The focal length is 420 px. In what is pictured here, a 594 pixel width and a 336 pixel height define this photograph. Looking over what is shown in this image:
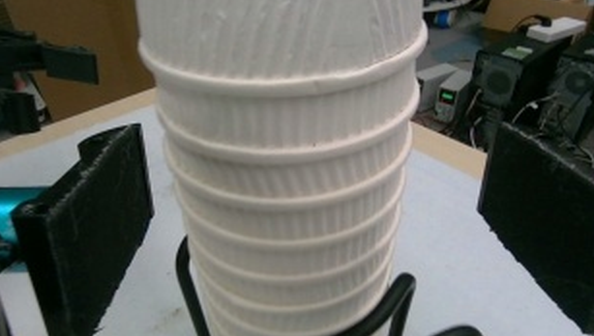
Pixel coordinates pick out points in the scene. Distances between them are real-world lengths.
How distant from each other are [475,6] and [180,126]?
11.427 feet

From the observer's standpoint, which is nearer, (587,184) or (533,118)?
(587,184)

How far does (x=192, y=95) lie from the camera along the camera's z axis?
98 millimetres

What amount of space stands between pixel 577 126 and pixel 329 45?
1769 millimetres

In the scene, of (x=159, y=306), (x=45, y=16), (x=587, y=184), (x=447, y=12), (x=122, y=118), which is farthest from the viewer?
(x=447, y=12)

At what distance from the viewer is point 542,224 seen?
87 mm

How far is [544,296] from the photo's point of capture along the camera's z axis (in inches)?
12.07

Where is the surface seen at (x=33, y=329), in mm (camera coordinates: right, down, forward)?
(-187, 115, 290)

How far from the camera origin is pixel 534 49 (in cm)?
150.2

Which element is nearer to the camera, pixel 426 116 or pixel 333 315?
pixel 333 315

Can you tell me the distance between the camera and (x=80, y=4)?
1573mm

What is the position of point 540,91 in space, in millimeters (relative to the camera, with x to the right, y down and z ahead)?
(905, -284, 1590)

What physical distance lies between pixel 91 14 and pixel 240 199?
1.807 m

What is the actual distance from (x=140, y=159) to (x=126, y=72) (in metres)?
1.895

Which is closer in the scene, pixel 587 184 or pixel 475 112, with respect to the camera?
pixel 587 184

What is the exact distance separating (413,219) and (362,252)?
261 millimetres

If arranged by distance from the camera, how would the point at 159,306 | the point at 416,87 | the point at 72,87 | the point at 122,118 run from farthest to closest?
the point at 72,87, the point at 122,118, the point at 159,306, the point at 416,87

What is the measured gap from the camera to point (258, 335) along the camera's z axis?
144mm

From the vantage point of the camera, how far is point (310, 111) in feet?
0.310

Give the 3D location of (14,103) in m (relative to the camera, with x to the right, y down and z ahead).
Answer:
(-0.154, -0.035, 0.223)

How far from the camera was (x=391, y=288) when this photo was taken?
0.525 feet

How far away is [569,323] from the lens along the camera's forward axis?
289 millimetres

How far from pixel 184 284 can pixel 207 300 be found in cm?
3.4
